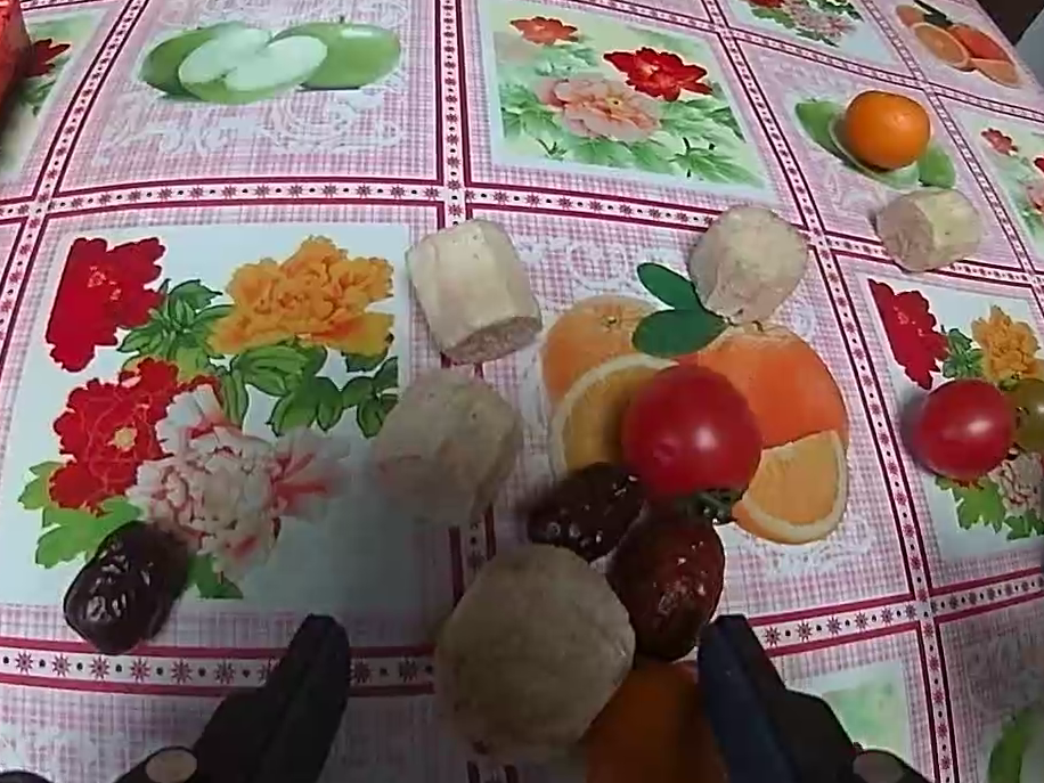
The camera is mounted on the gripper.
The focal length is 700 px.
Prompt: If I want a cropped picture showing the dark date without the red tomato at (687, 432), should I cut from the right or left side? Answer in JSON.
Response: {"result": "right"}

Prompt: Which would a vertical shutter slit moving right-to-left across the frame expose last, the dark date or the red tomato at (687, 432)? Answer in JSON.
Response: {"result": "the dark date"}

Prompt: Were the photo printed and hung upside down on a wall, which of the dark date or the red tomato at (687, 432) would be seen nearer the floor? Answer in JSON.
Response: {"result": "the red tomato"}

